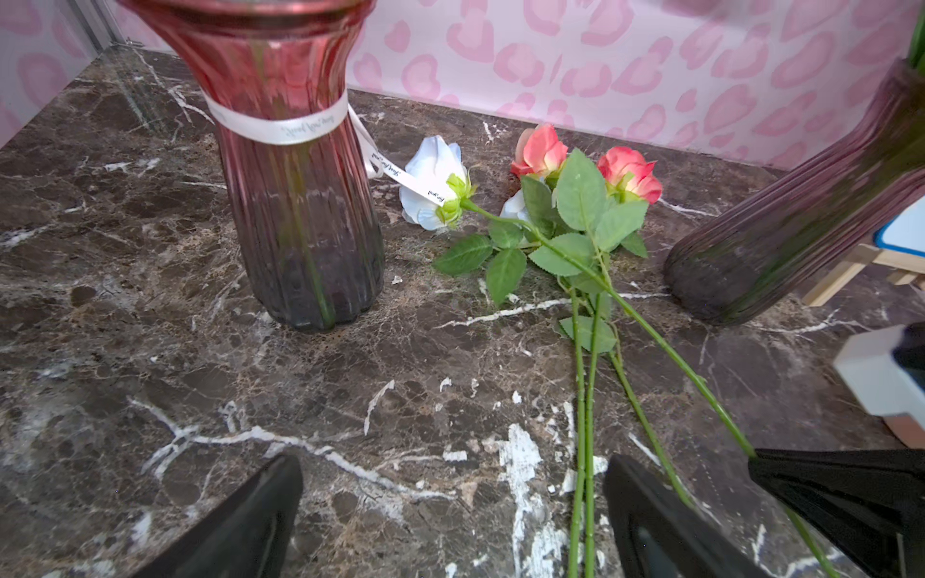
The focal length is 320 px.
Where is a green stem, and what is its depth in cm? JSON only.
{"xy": [579, 358], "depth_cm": 29.1}
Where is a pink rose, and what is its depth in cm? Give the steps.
Position in the image: (621, 161)
Edge pixels: (600, 158), (661, 185)
Span in the image = sqrt((661 - 600)**2 + (185 - 158)**2) = 67 px
Real span ~ 7.6 cm
Distance = focal length * real span / span in the image = 320 * 7.6 / 67 = 36.3 cm
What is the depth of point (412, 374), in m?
0.27
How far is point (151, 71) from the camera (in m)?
0.39
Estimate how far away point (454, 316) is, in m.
0.30
